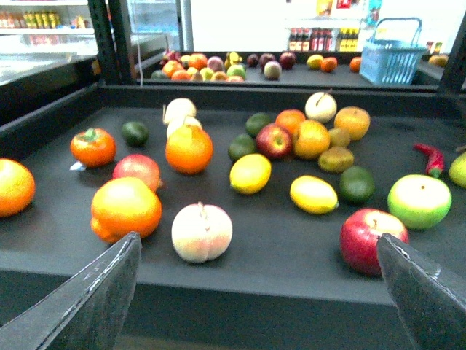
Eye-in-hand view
I need the width of the bright yellow elongated lemon. (Unit: centimeters)
8.5 cm.

I need the width of the dark green round fruit. (Unit: centimeters)
5.7 cm.

